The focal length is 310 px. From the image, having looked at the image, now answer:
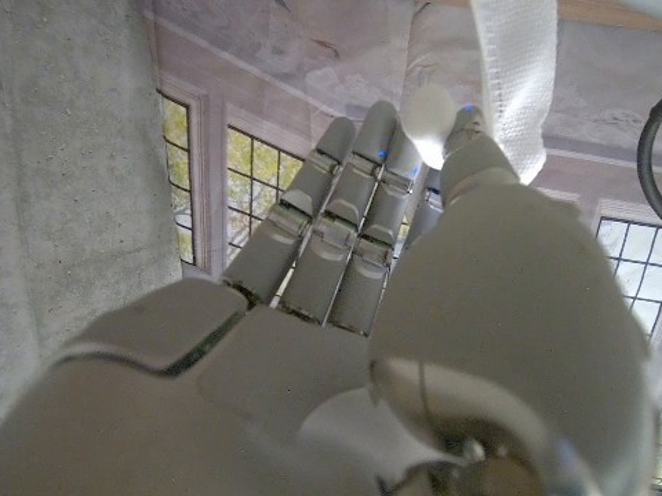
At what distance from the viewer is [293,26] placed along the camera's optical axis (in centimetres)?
57.1

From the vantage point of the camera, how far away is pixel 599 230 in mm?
532

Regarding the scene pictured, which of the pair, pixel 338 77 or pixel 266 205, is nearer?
pixel 338 77

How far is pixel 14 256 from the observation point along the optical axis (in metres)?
0.539

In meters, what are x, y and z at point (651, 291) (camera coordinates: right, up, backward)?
(0.628, -0.078, -0.533)

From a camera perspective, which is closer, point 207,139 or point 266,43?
point 266,43

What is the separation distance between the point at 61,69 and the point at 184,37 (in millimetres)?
202

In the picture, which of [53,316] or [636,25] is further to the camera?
[53,316]

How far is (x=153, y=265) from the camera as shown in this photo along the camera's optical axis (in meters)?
0.853

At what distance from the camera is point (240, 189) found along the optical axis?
65.3 cm

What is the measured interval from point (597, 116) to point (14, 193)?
3.206ft

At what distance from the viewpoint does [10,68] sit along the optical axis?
1.680 ft

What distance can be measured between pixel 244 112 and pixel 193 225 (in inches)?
9.85

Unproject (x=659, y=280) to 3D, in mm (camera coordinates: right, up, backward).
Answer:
(638, -58, -527)

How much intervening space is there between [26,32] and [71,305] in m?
0.421

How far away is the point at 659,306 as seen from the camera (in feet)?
1.757

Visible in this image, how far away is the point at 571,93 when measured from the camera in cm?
51.4

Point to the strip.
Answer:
[516, 75]
